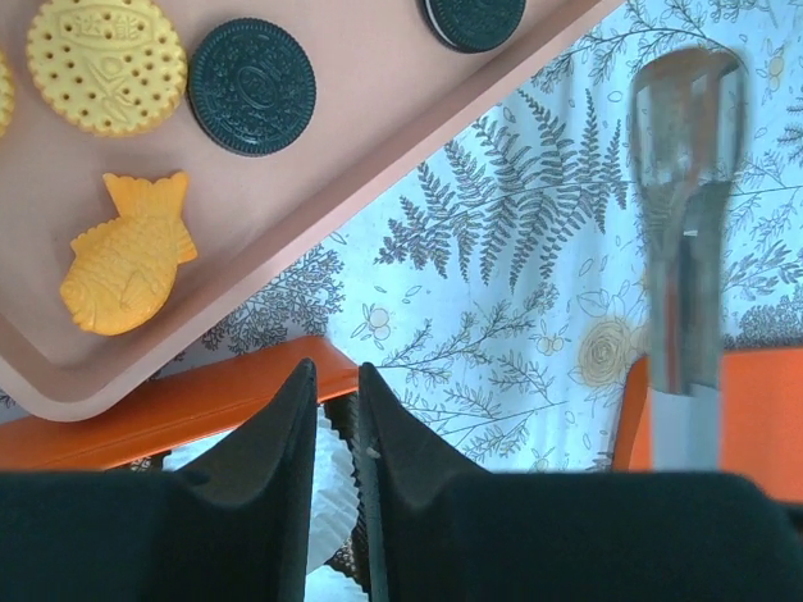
Query: Considering only the vertical axis of the image, is the orange box at column 122, row 416 down or up from the fish-shaped cookie at column 128, row 256?
Result: down
Query: what side of the fish-shaped cookie at column 128, row 256 is the gripper on, horizontally speaking, in this image?
Result: right
Query: Which way along the left-right axis of the frame is the orange box at column 122, row 416 from the hand?
Result: left
Query: Does forward motion of 100 millimeters put the gripper's fingertips on the far side of the point level with the fish-shaped cookie at column 128, row 256? Yes or no?
Result: yes
